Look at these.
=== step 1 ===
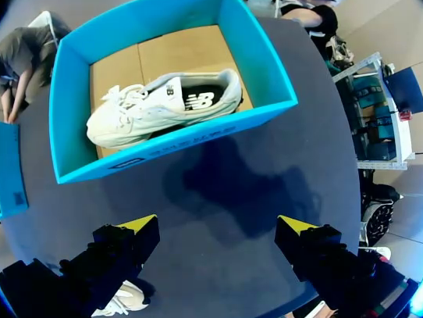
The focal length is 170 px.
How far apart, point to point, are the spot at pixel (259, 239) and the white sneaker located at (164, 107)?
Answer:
~33.3 centimeters.
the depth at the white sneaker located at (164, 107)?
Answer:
~20.1 centimeters.
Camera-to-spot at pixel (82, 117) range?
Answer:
~25.9 centimeters.
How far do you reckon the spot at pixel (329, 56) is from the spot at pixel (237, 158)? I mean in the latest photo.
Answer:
~163.6 centimeters.
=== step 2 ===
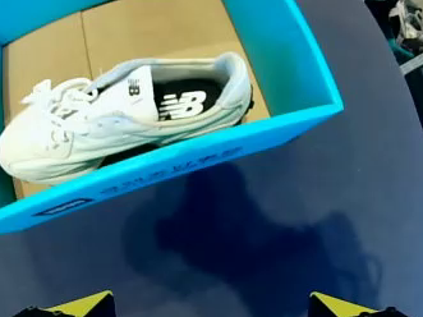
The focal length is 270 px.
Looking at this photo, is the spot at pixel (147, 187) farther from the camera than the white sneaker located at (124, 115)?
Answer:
Yep.
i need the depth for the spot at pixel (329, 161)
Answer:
~35.4 centimeters.
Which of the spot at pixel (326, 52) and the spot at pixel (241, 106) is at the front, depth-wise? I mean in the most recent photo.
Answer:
The spot at pixel (241, 106).
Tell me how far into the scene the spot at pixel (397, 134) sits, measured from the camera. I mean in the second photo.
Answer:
~38.4 centimeters.
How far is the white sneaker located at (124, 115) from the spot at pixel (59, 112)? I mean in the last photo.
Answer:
~7.6 centimeters.
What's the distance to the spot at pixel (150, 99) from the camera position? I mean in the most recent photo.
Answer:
~21.5 centimeters.
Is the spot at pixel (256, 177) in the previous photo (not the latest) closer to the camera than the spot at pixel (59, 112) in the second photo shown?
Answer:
Nope.
